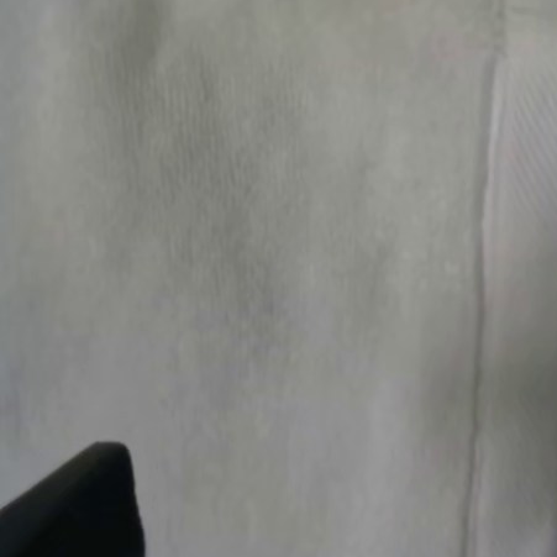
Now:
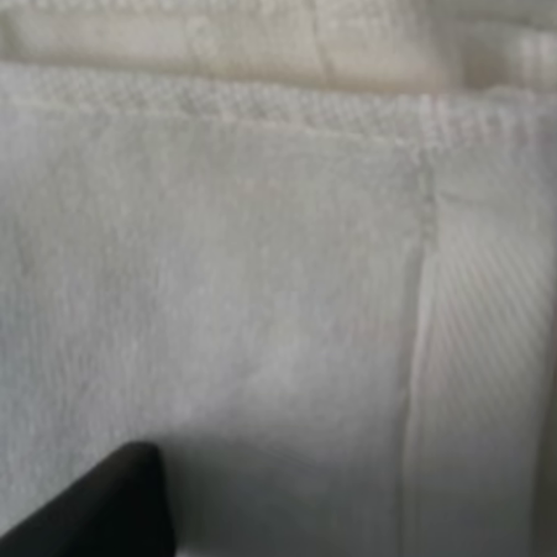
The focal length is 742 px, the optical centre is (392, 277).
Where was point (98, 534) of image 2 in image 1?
on the gripper
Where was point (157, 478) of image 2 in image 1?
on the gripper
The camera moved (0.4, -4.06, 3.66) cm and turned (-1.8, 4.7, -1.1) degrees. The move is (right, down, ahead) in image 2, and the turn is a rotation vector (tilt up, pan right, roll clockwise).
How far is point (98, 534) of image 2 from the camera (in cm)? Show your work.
Same point in image 1: it moves with the camera, so can't triangulate
Depth ≈ 9.1 cm
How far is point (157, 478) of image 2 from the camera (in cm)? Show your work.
Same point in image 1: it moves with the camera, so can't triangulate
Depth ≈ 10.7 cm
